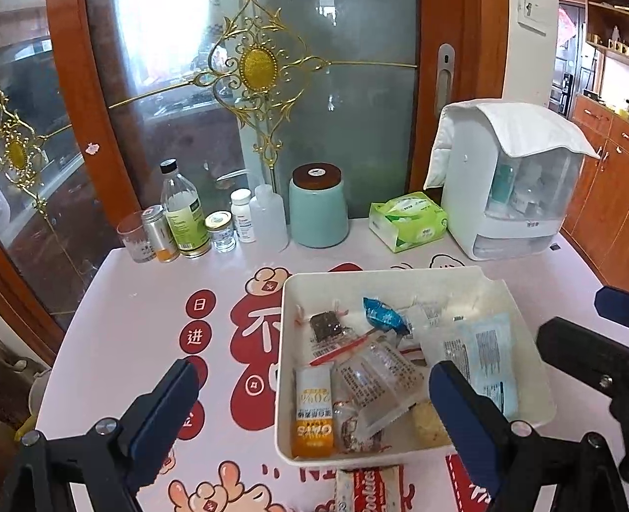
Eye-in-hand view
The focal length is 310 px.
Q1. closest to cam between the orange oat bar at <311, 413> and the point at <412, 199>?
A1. Should be the orange oat bar at <311, 413>.

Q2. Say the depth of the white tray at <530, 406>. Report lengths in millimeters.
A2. Approximately 265 millimeters.

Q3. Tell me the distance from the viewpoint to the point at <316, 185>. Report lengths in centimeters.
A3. Depth: 49.8 centimeters.

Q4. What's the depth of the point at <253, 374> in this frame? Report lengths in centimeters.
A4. Estimated at 37.9 centimeters.

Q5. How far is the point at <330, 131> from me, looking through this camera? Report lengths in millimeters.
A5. Close to 549 millimeters.

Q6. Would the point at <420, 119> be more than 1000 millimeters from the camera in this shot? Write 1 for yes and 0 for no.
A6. 0

